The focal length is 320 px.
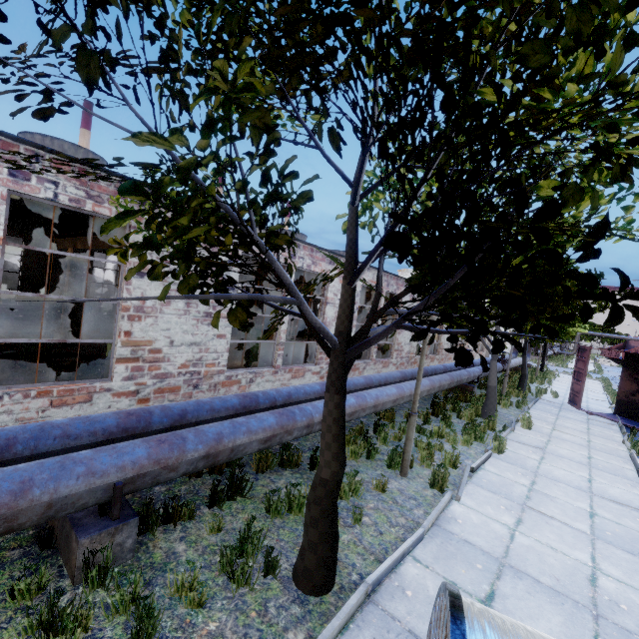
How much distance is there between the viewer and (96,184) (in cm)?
567

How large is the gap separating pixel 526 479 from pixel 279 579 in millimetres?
6268

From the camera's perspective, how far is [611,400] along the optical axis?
18.6m

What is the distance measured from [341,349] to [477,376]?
44.3 feet

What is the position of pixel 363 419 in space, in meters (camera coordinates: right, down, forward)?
(1.34, 3.02, 9.60)

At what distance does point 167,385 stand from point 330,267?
6.29 metres

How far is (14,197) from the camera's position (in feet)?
24.0

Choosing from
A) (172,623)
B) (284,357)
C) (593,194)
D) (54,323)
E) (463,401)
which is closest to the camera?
(593,194)

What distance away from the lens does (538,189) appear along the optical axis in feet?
9.80

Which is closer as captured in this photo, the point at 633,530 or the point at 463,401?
the point at 633,530

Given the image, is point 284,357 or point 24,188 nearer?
point 24,188

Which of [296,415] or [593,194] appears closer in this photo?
[593,194]

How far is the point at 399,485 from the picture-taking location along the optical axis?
6.16m

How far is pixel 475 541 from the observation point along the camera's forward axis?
192 inches

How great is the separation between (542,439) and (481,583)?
7.92 m

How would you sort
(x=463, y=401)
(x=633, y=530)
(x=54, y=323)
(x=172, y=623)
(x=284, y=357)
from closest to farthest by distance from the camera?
(x=172, y=623) → (x=633, y=530) → (x=284, y=357) → (x=463, y=401) → (x=54, y=323)

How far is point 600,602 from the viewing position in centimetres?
406

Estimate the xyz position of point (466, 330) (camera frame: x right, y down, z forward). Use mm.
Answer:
(1562, 122, 3389)

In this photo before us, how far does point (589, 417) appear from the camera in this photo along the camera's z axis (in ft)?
46.2

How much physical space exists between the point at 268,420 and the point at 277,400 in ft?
4.66

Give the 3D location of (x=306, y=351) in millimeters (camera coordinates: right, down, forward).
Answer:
(-867, 2088, 20562)

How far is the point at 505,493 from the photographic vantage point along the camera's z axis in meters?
6.45

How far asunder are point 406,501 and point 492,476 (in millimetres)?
2739
